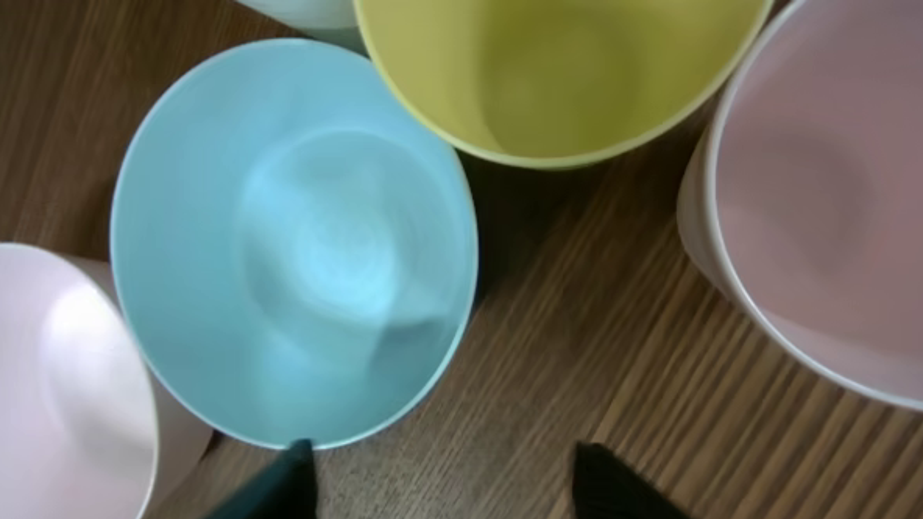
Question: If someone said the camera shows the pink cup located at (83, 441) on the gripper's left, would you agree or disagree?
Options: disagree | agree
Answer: agree

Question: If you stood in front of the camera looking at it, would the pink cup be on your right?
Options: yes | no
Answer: yes

